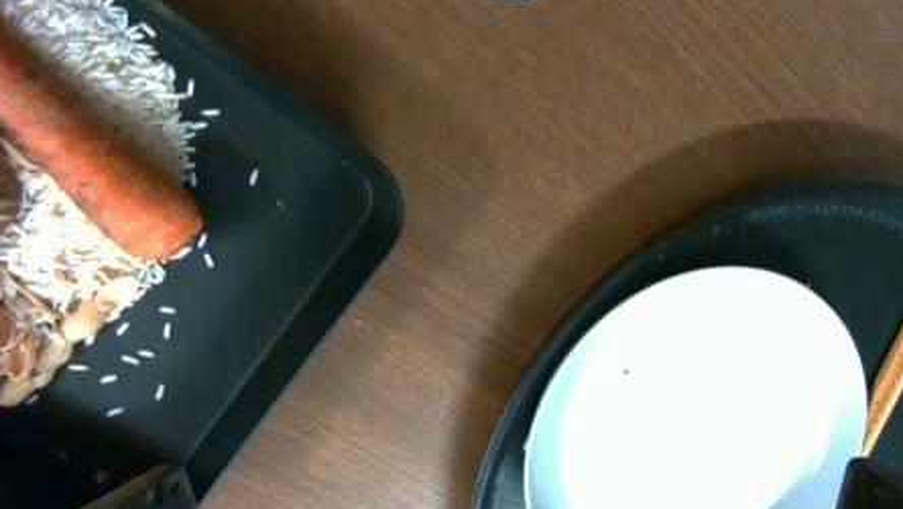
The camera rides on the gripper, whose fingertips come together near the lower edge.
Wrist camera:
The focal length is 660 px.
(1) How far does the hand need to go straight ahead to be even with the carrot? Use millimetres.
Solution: Roughly 142mm.
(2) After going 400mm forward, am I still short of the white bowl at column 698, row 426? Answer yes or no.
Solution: no
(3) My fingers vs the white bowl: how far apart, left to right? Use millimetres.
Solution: Maybe 92mm right.
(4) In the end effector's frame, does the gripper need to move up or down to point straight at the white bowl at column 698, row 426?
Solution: Move down.
